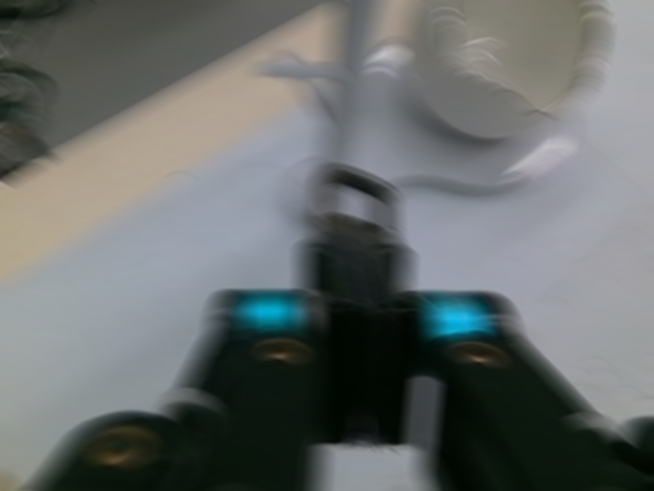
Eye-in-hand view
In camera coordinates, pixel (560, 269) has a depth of 352 mm.
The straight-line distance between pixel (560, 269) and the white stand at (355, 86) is 212 mm.
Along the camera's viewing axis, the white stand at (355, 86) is 243 mm out.
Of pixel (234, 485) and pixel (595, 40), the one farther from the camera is pixel (595, 40).
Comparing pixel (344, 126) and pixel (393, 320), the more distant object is pixel (344, 126).
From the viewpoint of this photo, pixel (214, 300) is 320 mm away.
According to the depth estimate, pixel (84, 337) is 302 mm from the camera.
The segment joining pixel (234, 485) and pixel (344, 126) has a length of 240 mm.
